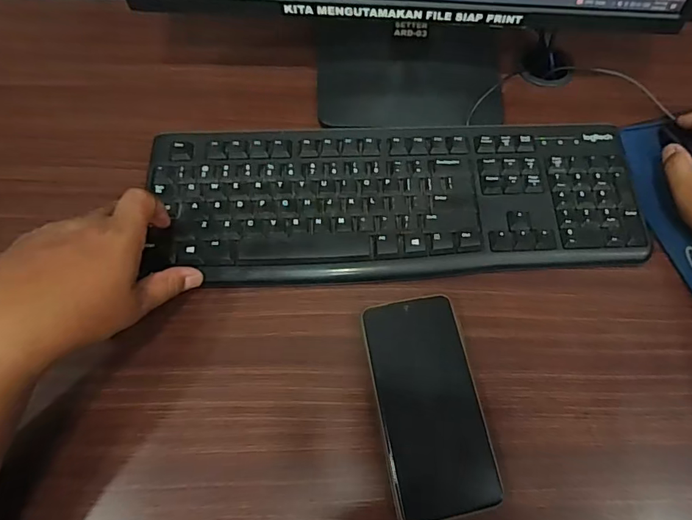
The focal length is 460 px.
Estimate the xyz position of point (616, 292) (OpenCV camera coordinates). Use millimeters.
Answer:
(235, 28, 379)

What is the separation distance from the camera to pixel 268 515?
1.060 feet

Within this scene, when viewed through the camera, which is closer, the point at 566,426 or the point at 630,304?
the point at 566,426

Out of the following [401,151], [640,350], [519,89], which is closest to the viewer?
[640,350]

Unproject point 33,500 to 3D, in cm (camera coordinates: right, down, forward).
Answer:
(-21.6, 16.8, 33.8)

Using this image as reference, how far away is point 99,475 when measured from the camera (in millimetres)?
342

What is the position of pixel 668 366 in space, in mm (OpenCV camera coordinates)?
(264, 87, 347)

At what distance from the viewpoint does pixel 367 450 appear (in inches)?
13.33

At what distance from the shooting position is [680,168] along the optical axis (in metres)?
0.39

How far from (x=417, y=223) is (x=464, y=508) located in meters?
0.23

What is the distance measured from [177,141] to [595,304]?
0.40 meters

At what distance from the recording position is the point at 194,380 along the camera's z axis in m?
0.37

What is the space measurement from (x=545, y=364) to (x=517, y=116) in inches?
10.60

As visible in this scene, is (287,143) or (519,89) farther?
(519,89)

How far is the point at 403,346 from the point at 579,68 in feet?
1.27

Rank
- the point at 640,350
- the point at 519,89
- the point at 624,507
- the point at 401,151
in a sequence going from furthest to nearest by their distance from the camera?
1. the point at 519,89
2. the point at 401,151
3. the point at 640,350
4. the point at 624,507

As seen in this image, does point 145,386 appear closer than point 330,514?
No

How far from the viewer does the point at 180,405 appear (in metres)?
0.36

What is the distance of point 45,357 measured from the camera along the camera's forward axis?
28.8 cm

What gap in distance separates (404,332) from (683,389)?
229 mm

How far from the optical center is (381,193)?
41.6 cm

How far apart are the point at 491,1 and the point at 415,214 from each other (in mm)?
201

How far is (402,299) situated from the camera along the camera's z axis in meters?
0.38
